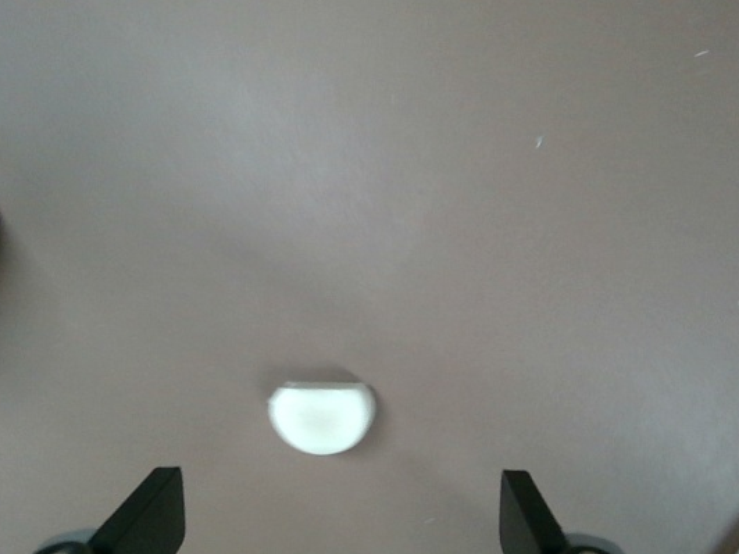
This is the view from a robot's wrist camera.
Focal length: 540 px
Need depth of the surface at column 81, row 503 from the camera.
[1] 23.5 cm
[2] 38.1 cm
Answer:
2
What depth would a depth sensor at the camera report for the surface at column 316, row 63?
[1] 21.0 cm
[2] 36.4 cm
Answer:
2
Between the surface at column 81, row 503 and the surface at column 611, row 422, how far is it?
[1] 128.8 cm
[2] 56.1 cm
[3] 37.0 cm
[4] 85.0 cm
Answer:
3
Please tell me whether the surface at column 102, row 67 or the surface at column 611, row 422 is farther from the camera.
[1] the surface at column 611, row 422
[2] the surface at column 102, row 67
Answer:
2
